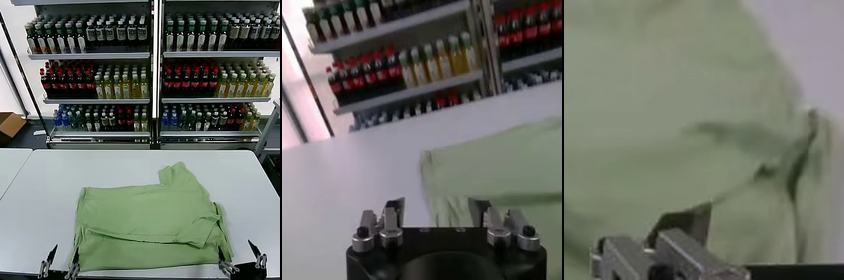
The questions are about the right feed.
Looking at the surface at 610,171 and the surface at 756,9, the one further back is the surface at 756,9.
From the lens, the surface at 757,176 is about 14.5 in away.
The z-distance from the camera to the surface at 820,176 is 14.2 in.
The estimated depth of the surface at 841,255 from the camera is 13.2 in.
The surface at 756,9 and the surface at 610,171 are 12.2 in apart.
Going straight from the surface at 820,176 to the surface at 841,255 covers 2.1 in.
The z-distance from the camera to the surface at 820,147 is 14.8 in.
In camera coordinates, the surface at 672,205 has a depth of 13.1 in.
